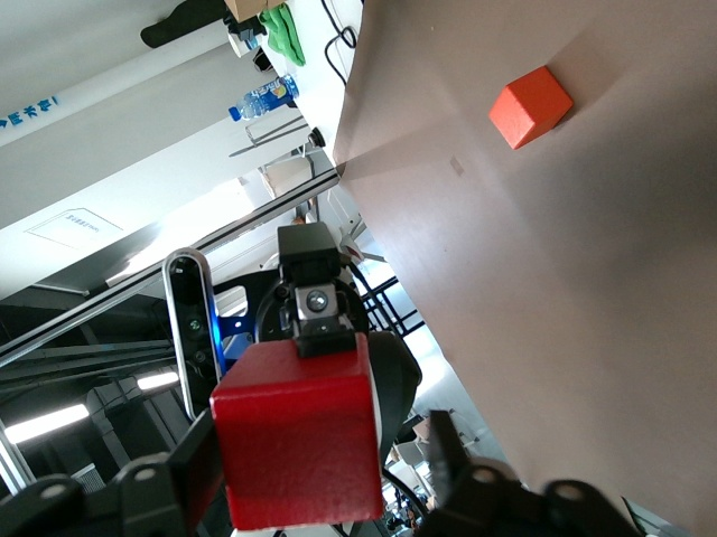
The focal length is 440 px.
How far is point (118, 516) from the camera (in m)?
0.100
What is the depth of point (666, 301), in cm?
43.2
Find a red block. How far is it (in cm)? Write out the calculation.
Position in the image: (531, 105)
Endpoints: (511, 83), (547, 131)
Apparent size = √((547 - 511)² + (131 - 83)²) = 60 px
Physical size ≈ 6.0 cm
Depth = focal length · physical size / apparent size = 440 · 6.0 / 60 = 44.0 cm
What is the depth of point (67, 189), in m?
2.336
